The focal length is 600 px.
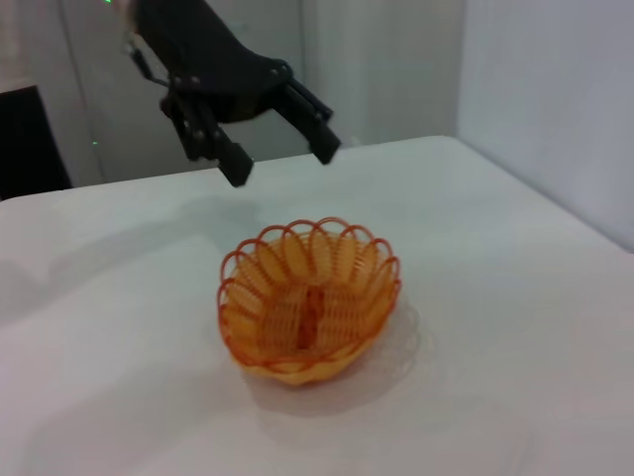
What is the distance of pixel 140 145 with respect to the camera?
1729mm

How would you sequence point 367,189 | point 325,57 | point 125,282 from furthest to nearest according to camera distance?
point 325,57
point 367,189
point 125,282

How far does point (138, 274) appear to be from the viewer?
57.3cm

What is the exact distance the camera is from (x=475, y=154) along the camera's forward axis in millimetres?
825

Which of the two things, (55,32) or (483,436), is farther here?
(55,32)

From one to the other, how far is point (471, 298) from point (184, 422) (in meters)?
0.26

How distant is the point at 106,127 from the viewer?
1.69 meters

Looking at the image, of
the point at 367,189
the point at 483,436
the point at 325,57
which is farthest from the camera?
the point at 325,57

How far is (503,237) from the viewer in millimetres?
624

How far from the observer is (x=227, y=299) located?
46.9cm

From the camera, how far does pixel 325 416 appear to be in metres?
0.41

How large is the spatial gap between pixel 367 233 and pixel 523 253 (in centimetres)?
15.6

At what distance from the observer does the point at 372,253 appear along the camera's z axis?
1.729 feet

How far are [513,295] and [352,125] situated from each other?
36.71 inches

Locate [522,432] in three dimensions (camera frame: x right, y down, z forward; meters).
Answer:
(0.130, 0.126, 0.397)

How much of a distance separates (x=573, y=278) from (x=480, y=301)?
0.10 meters

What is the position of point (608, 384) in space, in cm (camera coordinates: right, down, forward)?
(20.4, 10.4, 43.5)

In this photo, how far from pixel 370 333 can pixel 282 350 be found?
73mm

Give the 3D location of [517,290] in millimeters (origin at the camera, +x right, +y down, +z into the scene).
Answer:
(174, 45, 540)

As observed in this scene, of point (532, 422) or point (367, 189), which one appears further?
point (367, 189)

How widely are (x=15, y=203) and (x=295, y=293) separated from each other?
1.301ft

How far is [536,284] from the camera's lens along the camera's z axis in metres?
0.55
